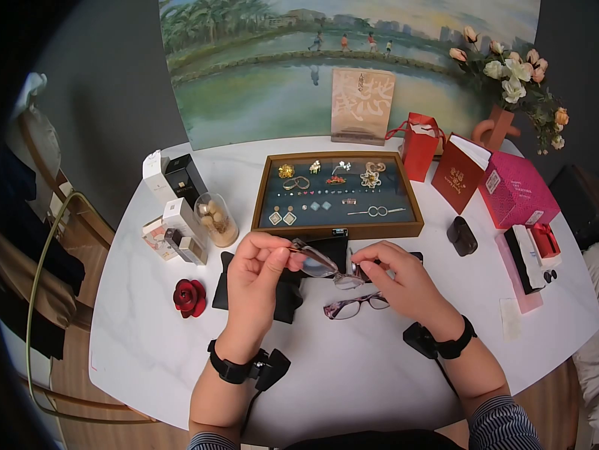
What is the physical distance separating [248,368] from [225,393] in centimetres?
5.1

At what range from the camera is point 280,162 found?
59.1cm

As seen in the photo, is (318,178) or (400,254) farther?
(318,178)

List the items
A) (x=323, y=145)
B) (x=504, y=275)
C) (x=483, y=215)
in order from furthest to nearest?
(x=323, y=145) → (x=483, y=215) → (x=504, y=275)

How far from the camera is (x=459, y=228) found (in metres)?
0.401

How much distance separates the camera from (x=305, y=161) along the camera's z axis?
58.8cm

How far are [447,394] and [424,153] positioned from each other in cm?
52.2

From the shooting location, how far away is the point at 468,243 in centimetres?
38.3

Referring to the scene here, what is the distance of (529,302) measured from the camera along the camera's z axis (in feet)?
0.935

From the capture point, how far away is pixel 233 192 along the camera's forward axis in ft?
1.911

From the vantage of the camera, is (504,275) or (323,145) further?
(323,145)

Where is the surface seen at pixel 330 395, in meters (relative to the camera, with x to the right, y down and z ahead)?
(0.040, 0.279, 0.302)

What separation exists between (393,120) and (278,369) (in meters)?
0.728

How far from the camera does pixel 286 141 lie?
0.702 metres

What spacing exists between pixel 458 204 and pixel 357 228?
0.916 feet

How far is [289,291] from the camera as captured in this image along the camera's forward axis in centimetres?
37.8

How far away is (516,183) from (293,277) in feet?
1.907

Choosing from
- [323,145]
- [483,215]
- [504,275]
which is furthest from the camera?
[323,145]

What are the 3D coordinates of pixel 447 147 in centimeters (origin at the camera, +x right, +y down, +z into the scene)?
(33.6, -18.9, 43.8)

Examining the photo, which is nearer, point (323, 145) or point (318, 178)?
point (318, 178)

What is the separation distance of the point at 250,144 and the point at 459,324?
2.358 ft

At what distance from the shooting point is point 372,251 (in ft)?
0.883

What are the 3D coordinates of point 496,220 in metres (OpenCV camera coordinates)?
(0.498, -0.020, 0.433)
